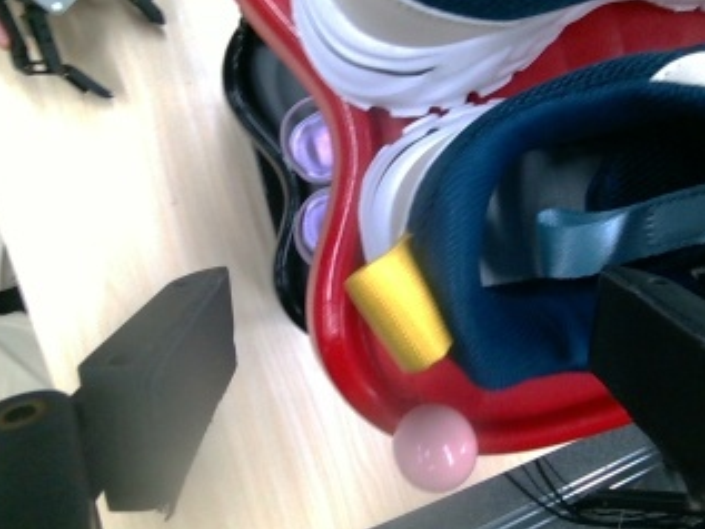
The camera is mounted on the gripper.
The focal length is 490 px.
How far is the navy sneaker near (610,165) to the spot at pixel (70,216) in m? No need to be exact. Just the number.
0.47
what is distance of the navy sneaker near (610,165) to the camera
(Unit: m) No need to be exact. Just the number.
0.13
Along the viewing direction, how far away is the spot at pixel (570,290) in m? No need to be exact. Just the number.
0.14
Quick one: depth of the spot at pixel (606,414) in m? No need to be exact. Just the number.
0.19
